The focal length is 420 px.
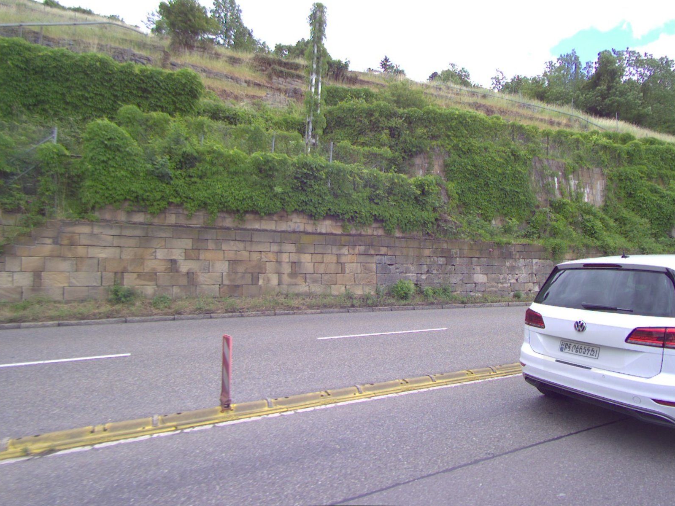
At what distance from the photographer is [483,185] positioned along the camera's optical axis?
16.6 meters

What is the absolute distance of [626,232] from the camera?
709 inches

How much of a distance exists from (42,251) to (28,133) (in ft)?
10.0

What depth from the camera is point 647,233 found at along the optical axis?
1873cm

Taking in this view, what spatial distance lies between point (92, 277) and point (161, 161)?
304 cm

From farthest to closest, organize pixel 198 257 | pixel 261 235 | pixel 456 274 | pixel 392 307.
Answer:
pixel 456 274, pixel 392 307, pixel 261 235, pixel 198 257

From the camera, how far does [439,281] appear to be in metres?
13.6

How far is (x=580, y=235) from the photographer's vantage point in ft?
55.2

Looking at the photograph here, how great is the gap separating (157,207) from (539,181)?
50.5 ft

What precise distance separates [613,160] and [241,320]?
2031cm

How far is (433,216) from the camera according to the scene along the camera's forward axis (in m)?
14.6

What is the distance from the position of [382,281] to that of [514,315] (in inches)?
364

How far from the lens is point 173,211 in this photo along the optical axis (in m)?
10.7

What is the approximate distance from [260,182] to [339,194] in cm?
247

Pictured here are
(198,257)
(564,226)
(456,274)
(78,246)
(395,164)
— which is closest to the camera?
(78,246)

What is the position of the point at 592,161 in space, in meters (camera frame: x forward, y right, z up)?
(19.83, 12.48, 4.28)

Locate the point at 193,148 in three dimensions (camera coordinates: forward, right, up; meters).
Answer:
(11.08, -3.75, 2.64)

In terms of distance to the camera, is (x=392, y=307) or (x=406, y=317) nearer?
(x=406, y=317)

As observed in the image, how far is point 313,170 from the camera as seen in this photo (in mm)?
12097

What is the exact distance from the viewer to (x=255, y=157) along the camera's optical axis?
36.6 ft

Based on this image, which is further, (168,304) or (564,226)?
(564,226)

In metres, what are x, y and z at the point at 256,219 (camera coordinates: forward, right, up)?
(11.60, -2.22, 0.88)

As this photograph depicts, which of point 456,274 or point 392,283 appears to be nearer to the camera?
point 392,283
